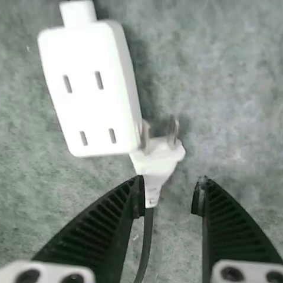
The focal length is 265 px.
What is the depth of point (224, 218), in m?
0.101
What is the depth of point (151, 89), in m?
0.116
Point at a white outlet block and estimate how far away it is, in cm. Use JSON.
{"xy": [87, 88], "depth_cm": 9.7}
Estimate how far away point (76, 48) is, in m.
0.090
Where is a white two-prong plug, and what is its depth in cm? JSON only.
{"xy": [159, 158], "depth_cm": 12.0}
